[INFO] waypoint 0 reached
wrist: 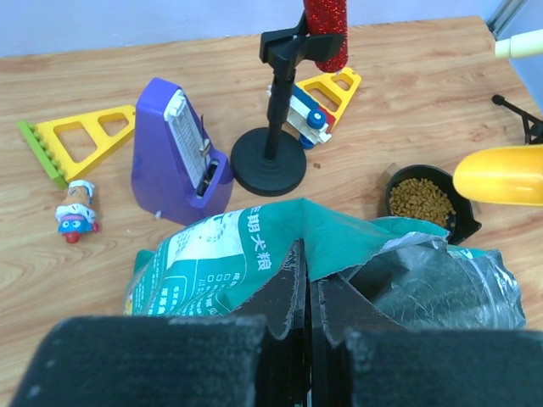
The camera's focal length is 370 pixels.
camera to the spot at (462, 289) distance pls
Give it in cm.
around 16.1 cm
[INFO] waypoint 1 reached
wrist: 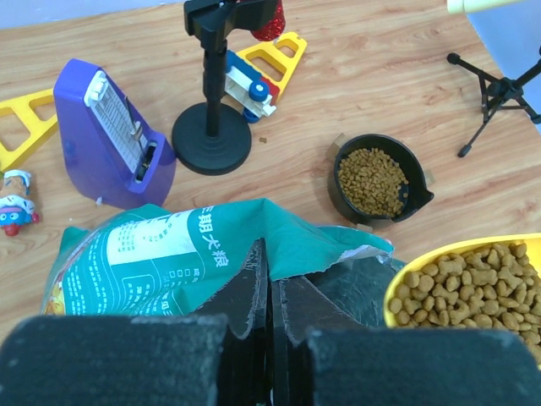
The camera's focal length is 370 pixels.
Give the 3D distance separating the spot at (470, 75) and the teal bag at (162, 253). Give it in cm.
around 66.2 cm
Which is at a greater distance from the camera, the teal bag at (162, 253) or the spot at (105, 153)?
the spot at (105, 153)
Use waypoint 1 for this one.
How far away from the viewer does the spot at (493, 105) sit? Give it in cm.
around 58.0 cm
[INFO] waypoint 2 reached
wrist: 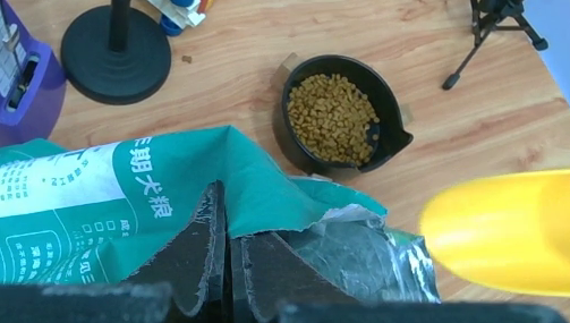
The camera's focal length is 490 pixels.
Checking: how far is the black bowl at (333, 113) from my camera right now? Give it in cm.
around 49.6 cm
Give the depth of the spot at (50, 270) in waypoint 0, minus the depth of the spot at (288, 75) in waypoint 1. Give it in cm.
-8.7 cm
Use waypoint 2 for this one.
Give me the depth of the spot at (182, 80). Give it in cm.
around 50.1 cm
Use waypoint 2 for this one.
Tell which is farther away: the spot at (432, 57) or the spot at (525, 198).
the spot at (432, 57)
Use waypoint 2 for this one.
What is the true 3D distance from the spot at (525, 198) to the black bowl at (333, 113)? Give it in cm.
around 26.9 cm
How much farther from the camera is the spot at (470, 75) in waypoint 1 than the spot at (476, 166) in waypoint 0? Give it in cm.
27.0 cm
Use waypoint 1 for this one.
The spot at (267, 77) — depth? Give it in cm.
around 53.7 cm
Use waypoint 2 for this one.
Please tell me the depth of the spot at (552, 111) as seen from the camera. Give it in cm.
around 66.5 cm
